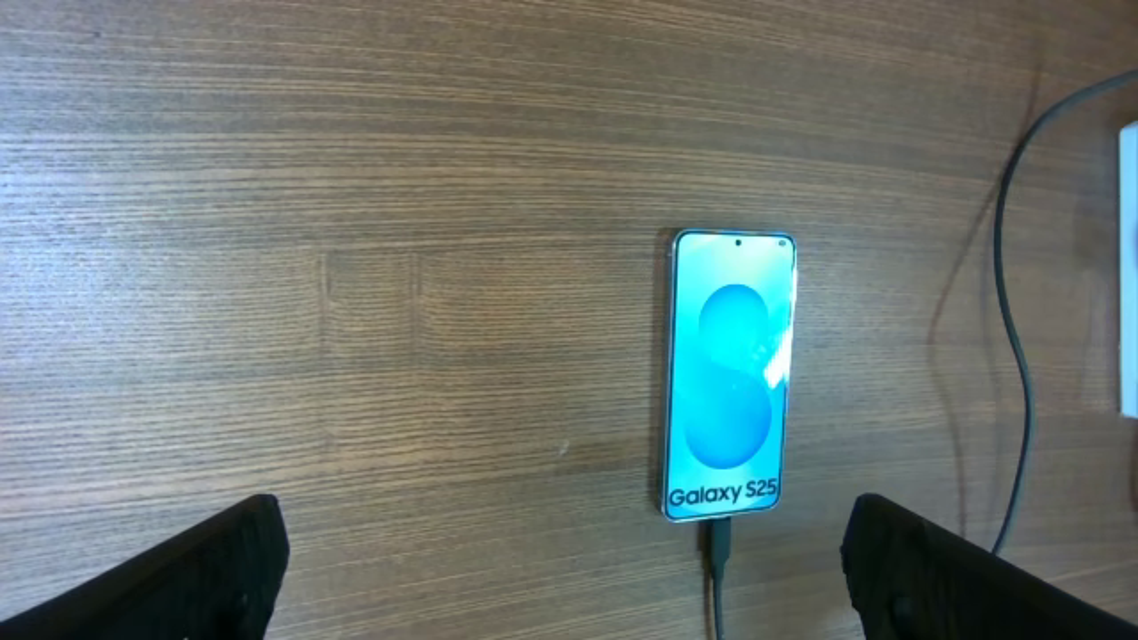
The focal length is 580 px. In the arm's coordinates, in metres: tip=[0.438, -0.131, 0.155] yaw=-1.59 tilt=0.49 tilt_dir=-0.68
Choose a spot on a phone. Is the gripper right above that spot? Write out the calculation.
Phone: at (733, 265)
Spot straight below the gripper: (448, 368)
Offset right in the image ~ 0.139 m
Offset up in the image ~ 0.048 m
Image right, in the arm's axes = (cos(yaw), sin(yaw)) = (cos(-1.59), sin(-1.59)) = (-0.019, -1.000)
Image up, in the arm's axes = (-sin(yaw), cos(yaw)) = (1.000, -0.019)
Move = offset right * image right + offset up * image up = 0.139 * (-0.019, -1.000) + 0.048 * (1.000, -0.019) = (0.045, -0.140) m
Target = tip + move = (0.438, -0.131) + (0.045, -0.140) = (0.483, -0.271) m
Length of the move = sqrt(0.045**2 + (-0.140)**2) = 0.147 m
Lined up (within 0.02 m)? 0.147 >= 0.02, so no
